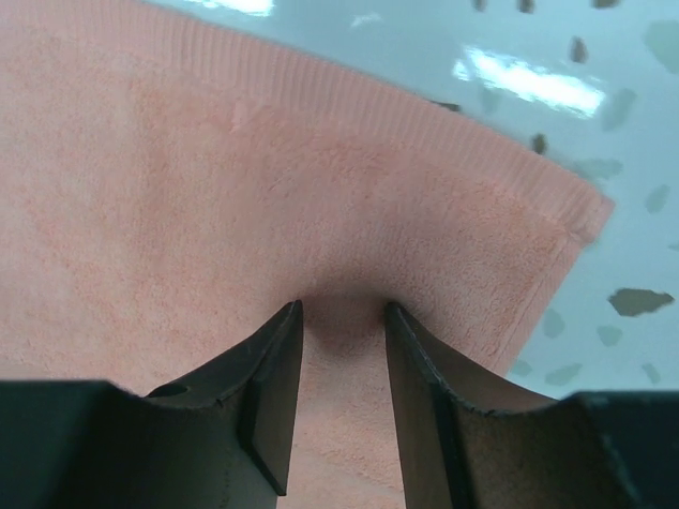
[request] Which is at a greater distance from the camera, the point at (292, 453) or the point at (55, 71)? Tell me briefly.
[reply] The point at (292, 453) sits farther back.
[request] Where along the depth axis is the point at (327, 305), counting from the camera? Measure in millimetres. Tell me briefly.
[reply] It's about 154 mm away.
[request] Distance from camera to the point at (476, 188): does it exceed 220 mm? Yes or no?
[reply] no
[request] Of the two, the point at (397, 74) and the point at (415, 298), which one is farther back? Tell me briefly.
[reply] The point at (415, 298) is farther.
